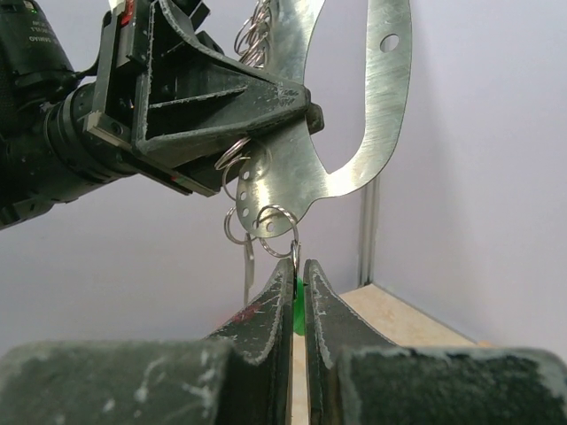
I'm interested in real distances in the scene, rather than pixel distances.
1. How much distance lies between the spot at pixel (x=190, y=204) and the spot at pixel (x=102, y=203), point to point?
14.9 centimeters.
2. Along the viewing direction, how far away is the spot at pixel (x=423, y=256)?
85.0 centimeters.
3. In terms of depth, which comes first from the camera: the spot at pixel (x=44, y=88) or the spot at pixel (x=190, y=204)?
The spot at pixel (x=44, y=88).
4. depth from camera for the spot at pixel (x=556, y=117)
57.5 centimeters.
5. what's the real distance the spot at pixel (x=423, y=256) to the spot at pixel (x=44, y=88)
78.5 centimeters.
6. which one is more distant the spot at pixel (x=102, y=203) or the spot at pixel (x=106, y=104)
The spot at pixel (x=102, y=203).
